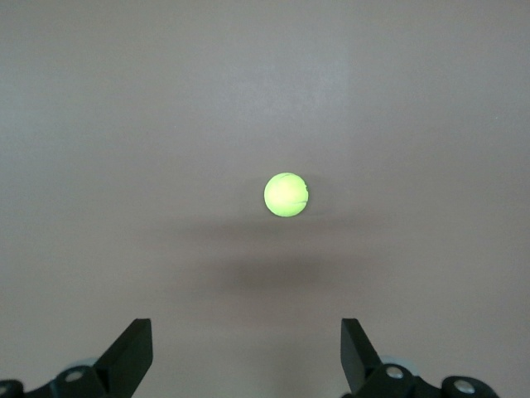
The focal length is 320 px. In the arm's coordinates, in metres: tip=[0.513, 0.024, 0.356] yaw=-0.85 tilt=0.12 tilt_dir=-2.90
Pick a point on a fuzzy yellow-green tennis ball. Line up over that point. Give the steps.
Fuzzy yellow-green tennis ball: pixel (286, 190)
Where the gripper would land: (273, 201)
Gap right in the picture ~ 0.019 m
Gap up in the picture ~ 0.018 m
Picture right, in the arm's axes = (cos(yaw), sin(yaw)) = (cos(-0.85), sin(-0.85)) = (0.660, -0.751)
Picture up, in the arm's axes = (-sin(yaw), cos(yaw)) = (0.751, 0.660)
Move = gap right * picture right + gap up * picture up = 0.019 * (0.660, -0.751) + 0.018 * (0.751, 0.660) = (0.026, -0.002) m
Goal = tip + move = (0.513, 0.024) + (0.026, -0.002) = (0.539, 0.022) m
Distance to move = sqrt(0.026**2 + (-0.002)**2) = 0.026 m
Lined up to begin with (within 0.02 m)? 0.026 >= 0.02, so no
